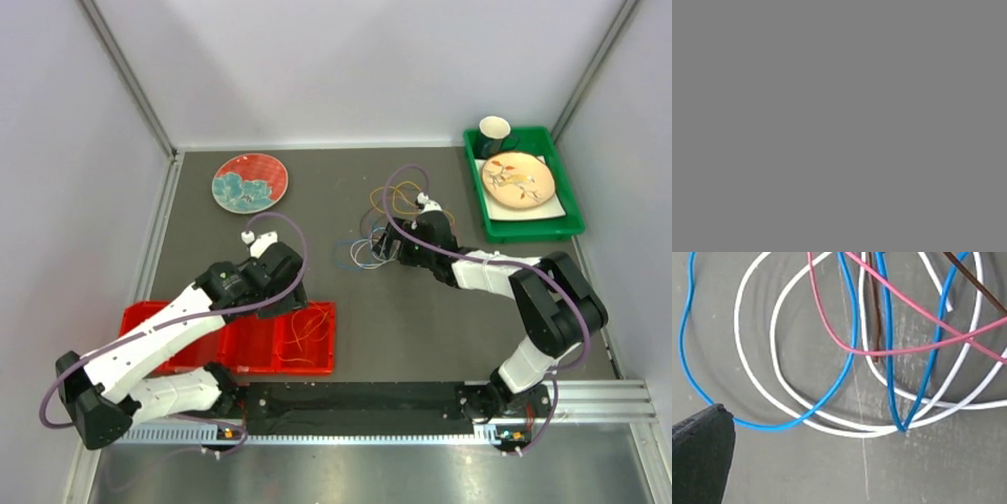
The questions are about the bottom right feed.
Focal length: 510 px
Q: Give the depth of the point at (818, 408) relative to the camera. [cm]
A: 21.2cm
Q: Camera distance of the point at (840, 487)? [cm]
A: 21.5cm
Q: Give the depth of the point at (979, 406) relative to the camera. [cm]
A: 17.1cm
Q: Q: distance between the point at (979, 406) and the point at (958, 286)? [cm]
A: 4.2cm
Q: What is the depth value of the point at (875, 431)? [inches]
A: 7.9in
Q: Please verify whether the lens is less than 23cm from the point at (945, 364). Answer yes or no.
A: yes
